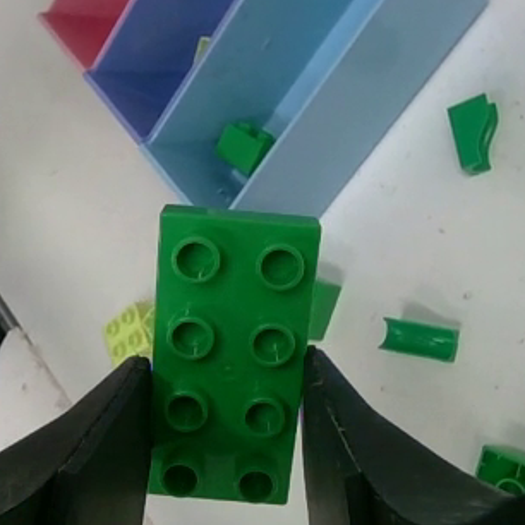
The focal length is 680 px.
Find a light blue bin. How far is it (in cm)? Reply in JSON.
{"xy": [349, 59], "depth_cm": 29.8}
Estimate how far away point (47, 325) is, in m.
0.523
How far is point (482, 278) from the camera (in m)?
0.320
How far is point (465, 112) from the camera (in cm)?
31.7
